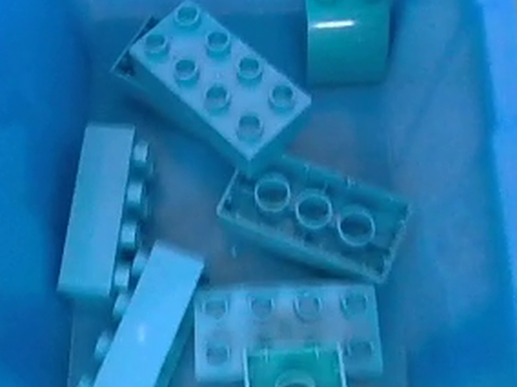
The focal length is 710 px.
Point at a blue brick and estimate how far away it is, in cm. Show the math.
Position in the image: (137, 355)
Endpoints: (119, 326), (179, 353)
Apparent span = √((179 - 119)² + (353 - 326)²) = 66 px
True span ≈ 2.2 cm
Distance from the camera = focal length × true span / apparent span = 710 × 2.2 / 66 = 23.7 cm
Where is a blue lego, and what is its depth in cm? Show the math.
Position in the image: (326, 311)
Endpoints: (196, 334), (378, 328)
Apparent span = √((378 - 196)² + (334 - 328)²) = 182 px
True span ≈ 6.1 cm
Distance from the camera = focal length × true span / apparent span = 710 × 6.1 / 182 = 23.8 cm
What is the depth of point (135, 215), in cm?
26.5
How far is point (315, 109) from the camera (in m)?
0.293
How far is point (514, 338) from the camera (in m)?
0.155
